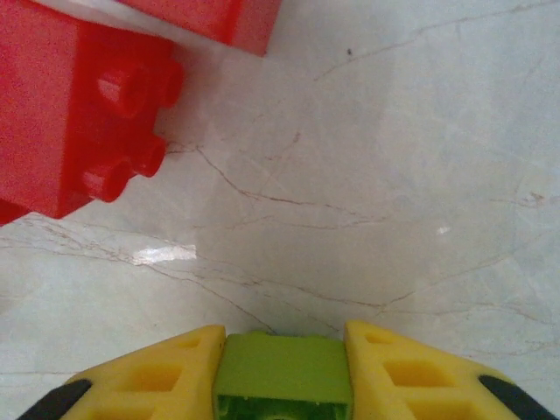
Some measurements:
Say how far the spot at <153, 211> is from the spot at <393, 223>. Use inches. around 2.4 inches
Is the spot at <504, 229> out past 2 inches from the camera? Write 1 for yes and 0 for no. 1
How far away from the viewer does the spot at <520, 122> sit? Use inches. around 2.8 inches
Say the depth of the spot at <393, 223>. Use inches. around 3.2 inches
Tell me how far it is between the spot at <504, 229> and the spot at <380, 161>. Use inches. around 1.3 inches
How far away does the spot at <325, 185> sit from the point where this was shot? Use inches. around 3.2 inches
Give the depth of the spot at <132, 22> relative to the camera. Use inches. around 2.8 inches
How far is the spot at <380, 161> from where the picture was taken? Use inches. around 3.0 inches
